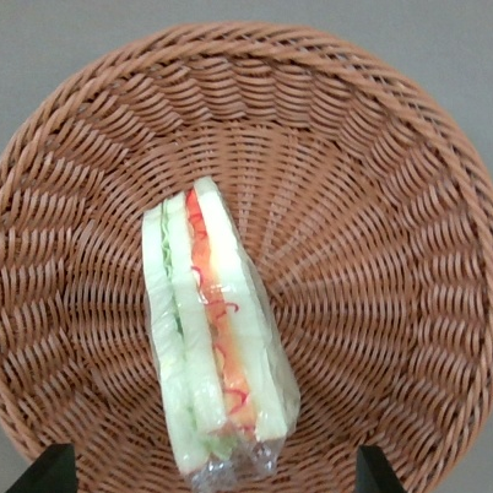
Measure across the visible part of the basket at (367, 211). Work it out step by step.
Real size ≈ 28.5 cm
Edge pixels: (49, 98), (434, 484)
Size in the image = √((434 - 49)² + (484 - 98)²) = 545 px
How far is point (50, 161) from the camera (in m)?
0.250
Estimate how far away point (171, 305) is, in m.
0.222
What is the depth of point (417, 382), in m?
0.287
